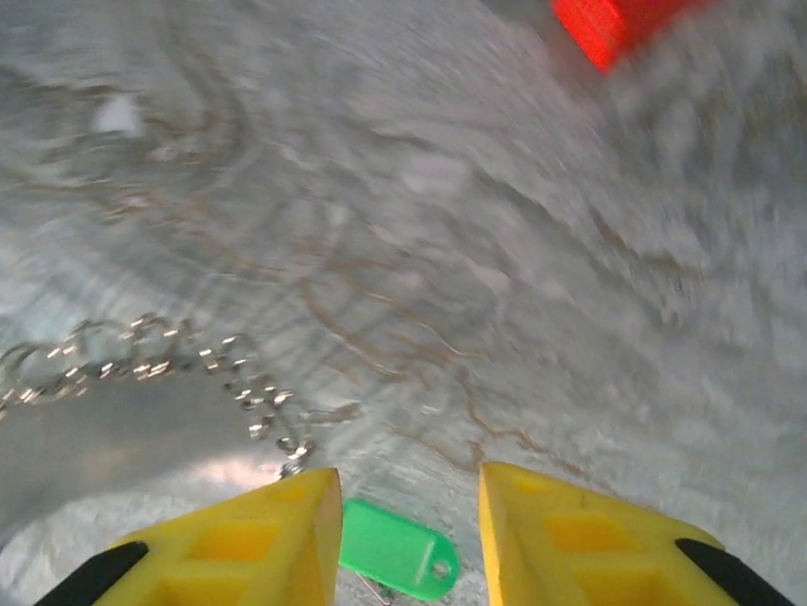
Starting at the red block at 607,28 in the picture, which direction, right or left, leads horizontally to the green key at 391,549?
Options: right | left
left
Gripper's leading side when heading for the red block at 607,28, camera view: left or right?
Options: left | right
right
